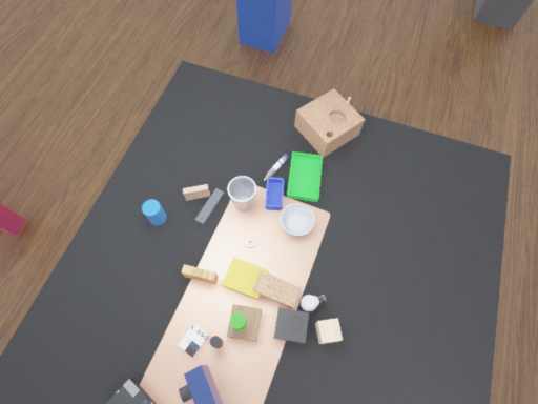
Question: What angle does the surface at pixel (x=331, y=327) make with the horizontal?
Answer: approx. 0 degrees

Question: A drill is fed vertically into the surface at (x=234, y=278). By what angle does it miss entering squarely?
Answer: approx. 0 degrees

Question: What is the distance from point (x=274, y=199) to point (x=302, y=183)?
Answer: approx. 8.9 cm

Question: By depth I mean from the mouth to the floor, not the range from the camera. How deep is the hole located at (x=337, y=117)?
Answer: approx. 1.2 cm

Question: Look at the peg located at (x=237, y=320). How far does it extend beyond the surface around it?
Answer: approx. 4.6 cm

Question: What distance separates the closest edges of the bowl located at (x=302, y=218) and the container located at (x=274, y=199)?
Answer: approx. 1.2 cm

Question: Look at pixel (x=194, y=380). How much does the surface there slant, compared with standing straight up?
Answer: approx. 90 degrees

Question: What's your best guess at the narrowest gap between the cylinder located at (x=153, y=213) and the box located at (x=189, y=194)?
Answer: approx. 6.3 cm

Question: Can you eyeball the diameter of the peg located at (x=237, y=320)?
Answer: approx. 3.4 cm

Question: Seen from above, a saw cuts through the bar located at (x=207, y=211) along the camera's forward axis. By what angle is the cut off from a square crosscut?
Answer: approx. 62 degrees

